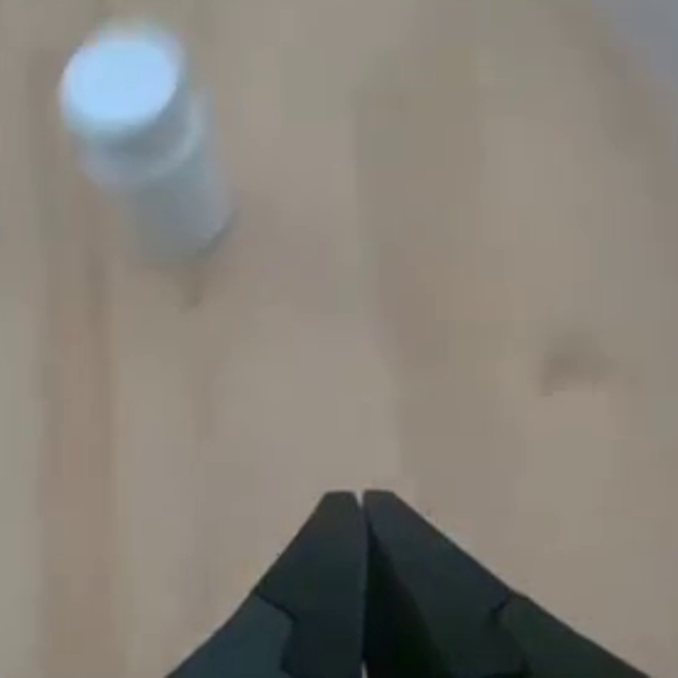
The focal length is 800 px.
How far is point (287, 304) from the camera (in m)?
0.278
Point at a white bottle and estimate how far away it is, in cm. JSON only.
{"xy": [135, 113], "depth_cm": 22.6}
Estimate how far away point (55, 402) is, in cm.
27.7
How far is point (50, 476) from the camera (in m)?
0.268
